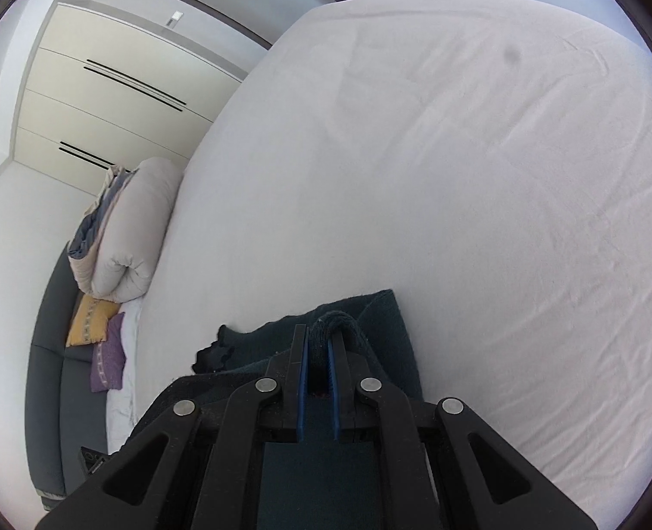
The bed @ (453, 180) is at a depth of 6.3 inches.
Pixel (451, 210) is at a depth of 6.3 inches.
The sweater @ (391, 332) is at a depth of 6.2 inches.
